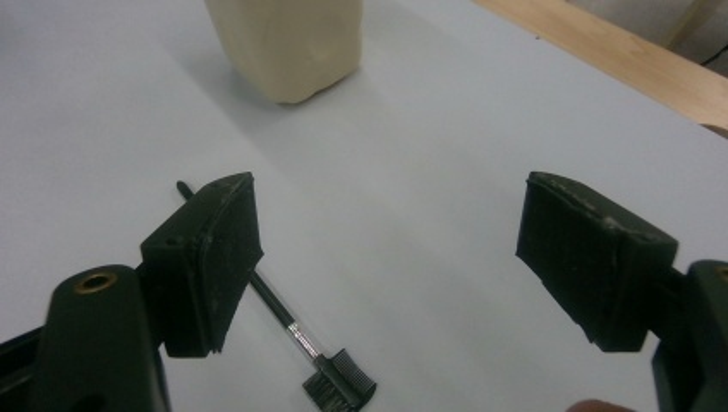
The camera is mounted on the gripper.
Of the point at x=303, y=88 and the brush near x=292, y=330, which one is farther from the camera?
the point at x=303, y=88
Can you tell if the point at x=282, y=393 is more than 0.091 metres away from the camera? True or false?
true
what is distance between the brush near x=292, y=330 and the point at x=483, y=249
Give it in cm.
11.0 centimetres
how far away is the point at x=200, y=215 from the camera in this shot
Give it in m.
0.078 metres
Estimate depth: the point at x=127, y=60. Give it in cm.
28.5 centimetres
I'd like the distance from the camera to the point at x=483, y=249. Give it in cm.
20.7 centimetres
